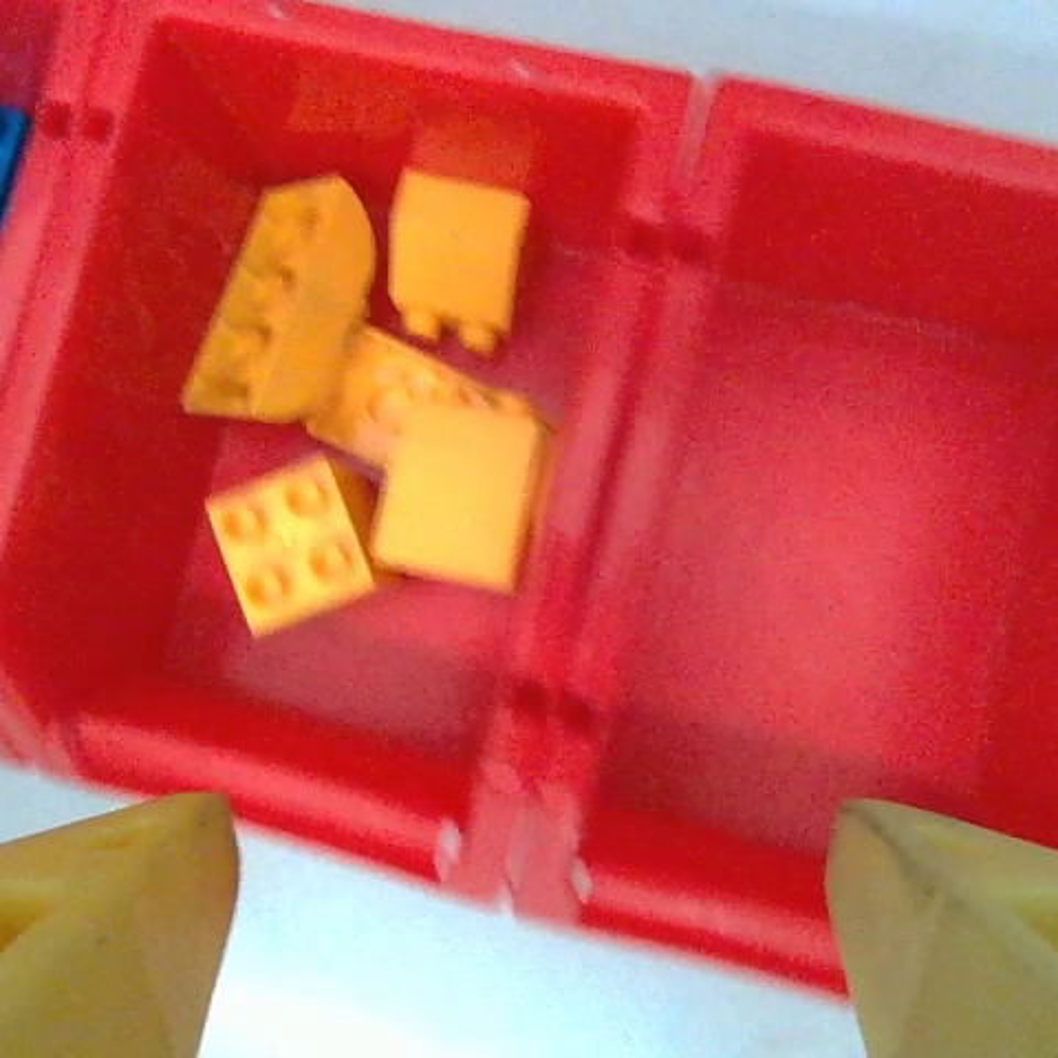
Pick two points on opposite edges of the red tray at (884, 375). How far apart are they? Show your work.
Physical size ~ 17.3 cm
Edges: (524, 911), (702, 86)
Size in pixels = sqrt((702 - 524)**2 + (911 - 86)**2) = 844 px
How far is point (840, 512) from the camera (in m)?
0.228
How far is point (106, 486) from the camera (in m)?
0.195
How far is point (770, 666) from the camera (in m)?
0.227
